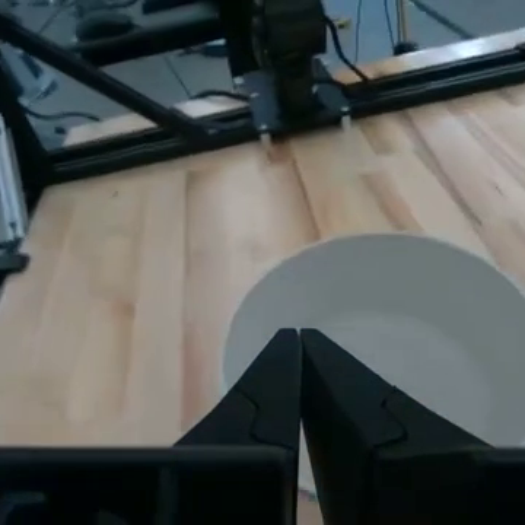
Distance from the jaw tips to the pale grey-white bowl at pixel column 413, row 304 along the approach axis? Roughly is fine.
Answer: 20 cm
L/R offset to the pale grey-white bowl at pixel column 413, row 304 from the tips? Roughly is fine.
Answer: Right by 9 cm
